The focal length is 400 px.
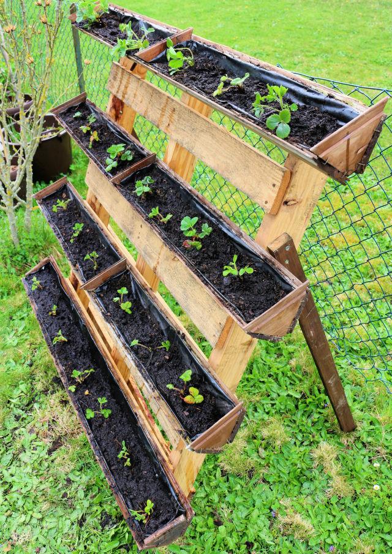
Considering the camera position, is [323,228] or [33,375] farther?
[323,228]

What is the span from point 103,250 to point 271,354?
1499 millimetres

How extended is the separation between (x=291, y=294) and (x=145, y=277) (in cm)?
110

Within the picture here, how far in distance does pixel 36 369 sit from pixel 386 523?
98.2 inches

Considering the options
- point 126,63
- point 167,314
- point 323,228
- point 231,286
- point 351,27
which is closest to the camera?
point 231,286

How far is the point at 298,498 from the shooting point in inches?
91.0

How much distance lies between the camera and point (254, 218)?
164 inches

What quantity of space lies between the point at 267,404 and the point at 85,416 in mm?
1237

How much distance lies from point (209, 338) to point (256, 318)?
0.42m

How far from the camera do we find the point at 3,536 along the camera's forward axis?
7.28ft

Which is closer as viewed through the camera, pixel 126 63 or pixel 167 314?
pixel 167 314

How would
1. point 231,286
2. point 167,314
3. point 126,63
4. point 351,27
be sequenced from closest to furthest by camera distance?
point 231,286
point 167,314
point 126,63
point 351,27

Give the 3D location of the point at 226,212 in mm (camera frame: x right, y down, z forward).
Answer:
(325, -685, 4234)

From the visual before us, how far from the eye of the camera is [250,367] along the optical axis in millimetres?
3014

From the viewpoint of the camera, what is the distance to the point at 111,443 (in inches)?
86.9

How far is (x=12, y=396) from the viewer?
284cm

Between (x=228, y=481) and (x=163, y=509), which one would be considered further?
(x=228, y=481)

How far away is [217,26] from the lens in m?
10.0

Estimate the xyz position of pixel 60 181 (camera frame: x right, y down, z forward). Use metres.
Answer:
(-1.12, -0.79, 3.28)

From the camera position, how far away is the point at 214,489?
2365 mm

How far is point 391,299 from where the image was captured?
3.38m

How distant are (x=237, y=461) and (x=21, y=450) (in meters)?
1.39

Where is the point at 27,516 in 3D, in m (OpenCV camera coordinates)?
(-0.97, 1.38, 2.29)
